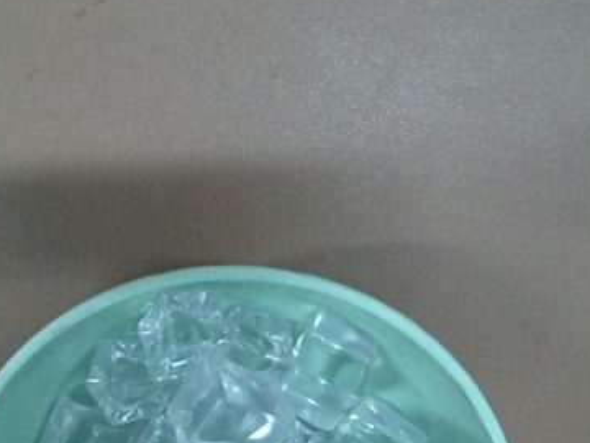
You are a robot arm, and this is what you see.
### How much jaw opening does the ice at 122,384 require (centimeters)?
1.7

